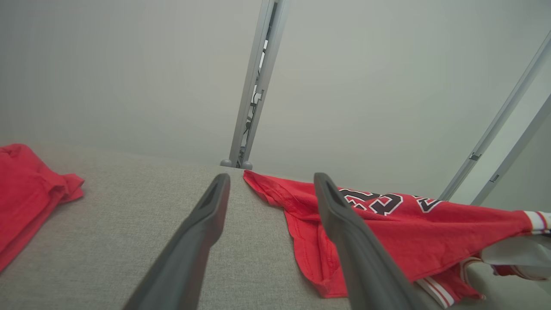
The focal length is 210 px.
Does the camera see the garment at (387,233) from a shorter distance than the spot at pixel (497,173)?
yep
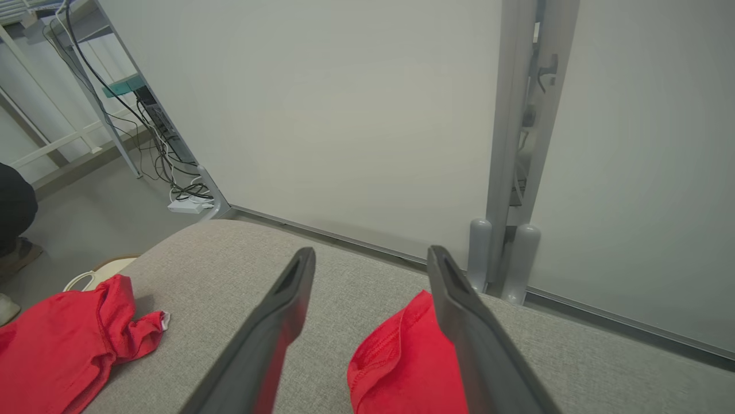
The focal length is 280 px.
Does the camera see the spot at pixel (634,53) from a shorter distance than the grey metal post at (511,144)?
yep
